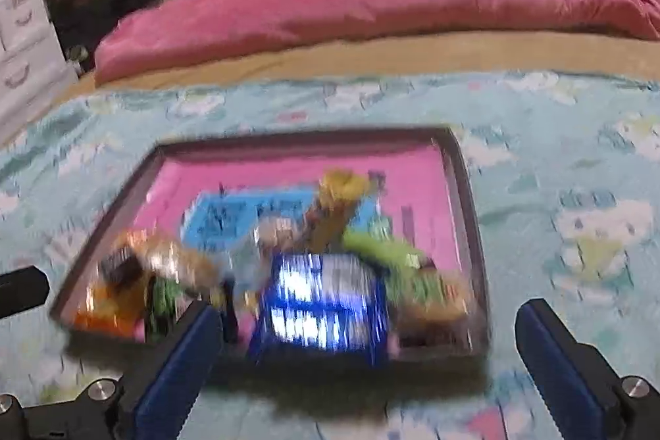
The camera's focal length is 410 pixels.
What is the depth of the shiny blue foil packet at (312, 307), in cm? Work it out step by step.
Physical size ~ 6.6 cm
Edges: (259, 305), (387, 311)
Size in pixels = sqrt((387 - 259)**2 + (311 - 305)**2) = 128 px
Distance = focal length * physical size / size in pixels = 410 * 6.6 / 128 = 21.1 cm
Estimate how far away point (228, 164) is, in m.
0.39
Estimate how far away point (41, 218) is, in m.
0.35
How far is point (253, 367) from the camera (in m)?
0.22
